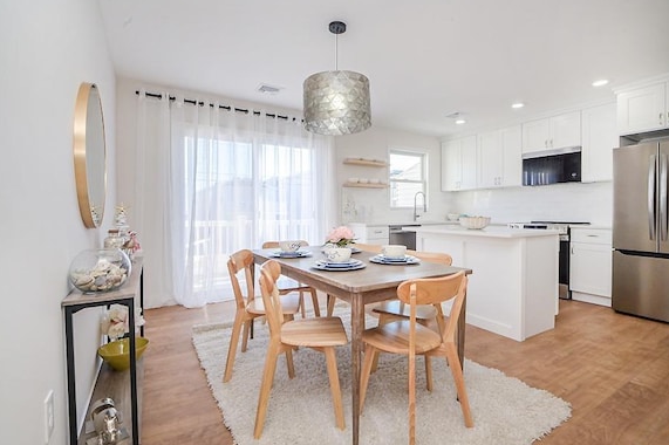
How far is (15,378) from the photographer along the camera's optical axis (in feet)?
3.15

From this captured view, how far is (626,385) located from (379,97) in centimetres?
354

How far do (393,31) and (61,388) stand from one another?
114 inches

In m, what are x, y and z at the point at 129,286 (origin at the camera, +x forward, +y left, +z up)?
(1.60, 0.92, -0.29)

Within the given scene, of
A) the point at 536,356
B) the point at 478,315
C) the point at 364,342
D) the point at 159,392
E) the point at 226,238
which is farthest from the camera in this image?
the point at 226,238

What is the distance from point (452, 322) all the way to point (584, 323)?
253cm

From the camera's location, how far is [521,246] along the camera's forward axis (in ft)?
9.09

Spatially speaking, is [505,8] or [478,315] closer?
[505,8]

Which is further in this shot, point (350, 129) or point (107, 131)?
point (107, 131)

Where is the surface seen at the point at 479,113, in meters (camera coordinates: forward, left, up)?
(4.70, -2.04, 1.54)

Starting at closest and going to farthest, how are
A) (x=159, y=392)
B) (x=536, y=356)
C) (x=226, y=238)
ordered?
(x=159, y=392)
(x=536, y=356)
(x=226, y=238)

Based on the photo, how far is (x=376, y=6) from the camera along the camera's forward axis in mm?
2312

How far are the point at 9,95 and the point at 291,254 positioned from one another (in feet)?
5.78

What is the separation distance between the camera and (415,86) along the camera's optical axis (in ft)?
12.4

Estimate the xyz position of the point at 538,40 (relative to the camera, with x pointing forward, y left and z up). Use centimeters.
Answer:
(270, -167, 149)

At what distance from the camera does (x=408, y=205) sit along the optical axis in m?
6.00

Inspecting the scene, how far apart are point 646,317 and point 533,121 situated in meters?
2.81

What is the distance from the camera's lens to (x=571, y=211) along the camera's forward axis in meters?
4.64

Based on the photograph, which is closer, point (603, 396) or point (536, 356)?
point (603, 396)

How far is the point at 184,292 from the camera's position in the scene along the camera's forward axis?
3988 mm

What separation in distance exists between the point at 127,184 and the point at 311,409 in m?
3.16

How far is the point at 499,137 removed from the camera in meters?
5.23

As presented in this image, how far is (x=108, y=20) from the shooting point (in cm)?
258
